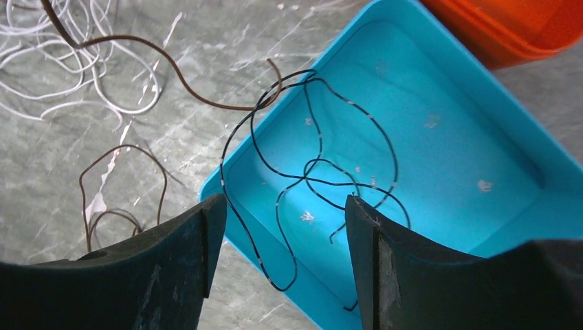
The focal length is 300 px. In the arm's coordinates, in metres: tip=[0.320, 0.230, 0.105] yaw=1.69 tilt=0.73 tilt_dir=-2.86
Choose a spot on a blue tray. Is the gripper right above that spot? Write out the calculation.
Blue tray: at (489, 190)
Where the gripper would land: (306, 169)
Gap right in the image ≈ 0.138 m
Gap up in the image ≈ -0.013 m
Image right, in the arm's axes = (cos(yaw), sin(yaw)) = (cos(1.69), sin(1.69)) = (-0.119, 0.993)
Image up, in the arm's axes = (-sin(yaw), cos(yaw)) = (-0.993, -0.119)
Move = gap right * image right + gap up * image up = 0.138 * (-0.119, 0.993) + (-0.013) * (-0.993, -0.119) = (-0.004, 0.139) m
Goal = tip + move = (0.320, 0.230) + (-0.004, 0.139) = (0.316, 0.369) m
Distance to move = sqrt((-0.004)^2 + 0.139^2) = 0.139 m
Lined up (within 0.02 m)? 0.139 >= 0.02, so no
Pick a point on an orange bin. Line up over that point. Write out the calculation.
Orange bin: at (535, 34)
Where the gripper would land: (306, 169)
Gap right in the image ≈ 0.156 m
Gap up in the image ≈ 0.097 m
Image right, in the arm's axes = (cos(yaw), sin(yaw)) = (cos(1.69), sin(1.69)) = (-0.119, 0.993)
Image up, in the arm's axes = (-sin(yaw), cos(yaw)) = (-0.993, -0.119)
Move = gap right * image right + gap up * image up = 0.156 * (-0.119, 0.993) + 0.097 * (-0.993, -0.119) = (-0.115, 0.143) m
Goal = tip + move = (0.320, 0.230) + (-0.115, 0.143) = (0.205, 0.373) m
Distance to move = sqrt((-0.115)^2 + 0.143^2) = 0.184 m
Lined up to begin with (within 0.02 m)? 0.184 >= 0.02, so no
